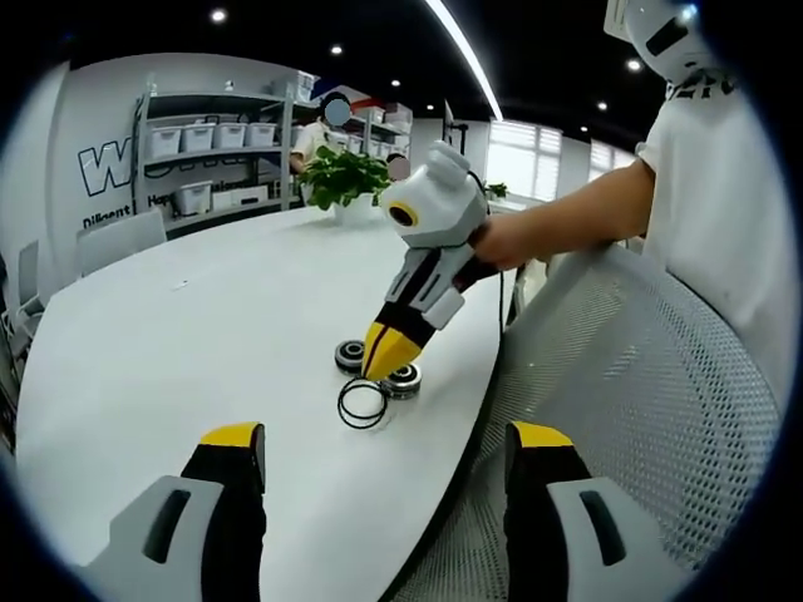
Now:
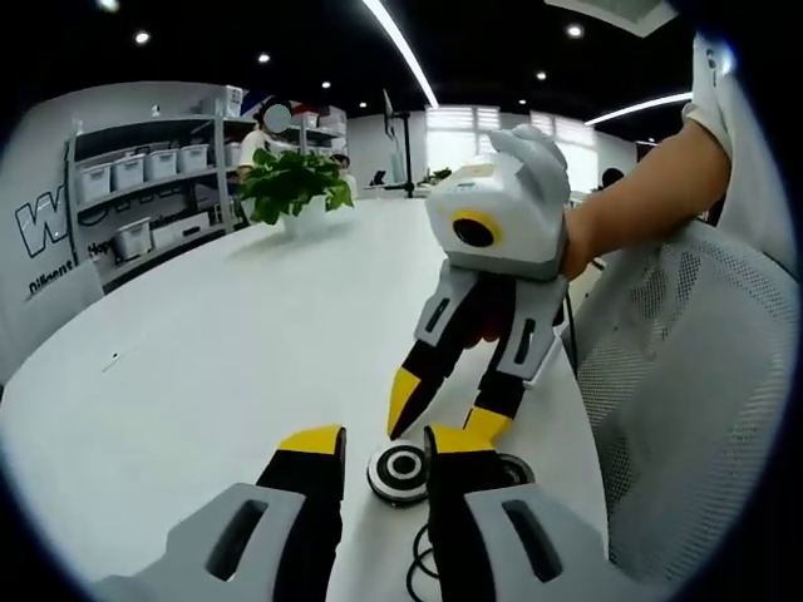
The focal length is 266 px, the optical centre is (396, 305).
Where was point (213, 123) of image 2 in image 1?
[283, 105]
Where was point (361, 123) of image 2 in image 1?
[427, 125]
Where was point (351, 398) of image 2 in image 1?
[345, 323]
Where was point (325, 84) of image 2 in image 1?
[395, 82]
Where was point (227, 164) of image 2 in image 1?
[292, 145]
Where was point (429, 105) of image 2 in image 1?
[494, 118]
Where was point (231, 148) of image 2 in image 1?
[297, 130]
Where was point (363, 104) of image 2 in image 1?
[430, 107]
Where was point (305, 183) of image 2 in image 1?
[357, 181]
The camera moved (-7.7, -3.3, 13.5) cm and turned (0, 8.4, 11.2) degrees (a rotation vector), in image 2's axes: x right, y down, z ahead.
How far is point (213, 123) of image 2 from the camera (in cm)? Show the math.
Same point in image 1: (283, 105)
Lens distortion: too large to triangulate
Depth by eye ≈ 159.1 cm
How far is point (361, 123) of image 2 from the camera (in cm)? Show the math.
Same point in image 1: (427, 125)
Lens distortion: too large to triangulate
Depth by eye ≈ 460.9 cm
